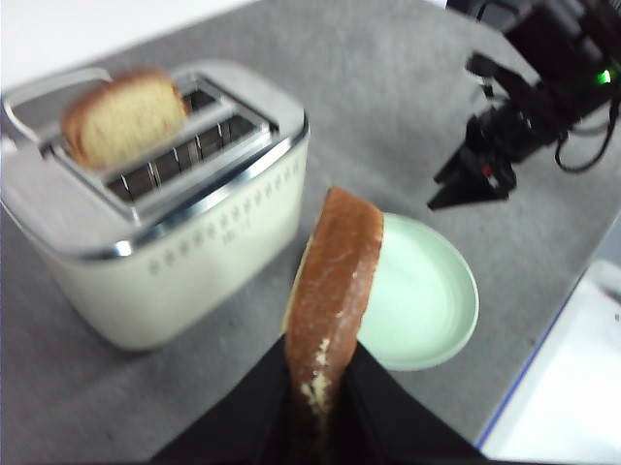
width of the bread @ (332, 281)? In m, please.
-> 0.016 meters
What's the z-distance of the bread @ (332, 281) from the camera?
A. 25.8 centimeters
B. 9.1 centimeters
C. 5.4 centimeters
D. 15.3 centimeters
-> B.
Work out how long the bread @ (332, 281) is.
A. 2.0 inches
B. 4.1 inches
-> A.
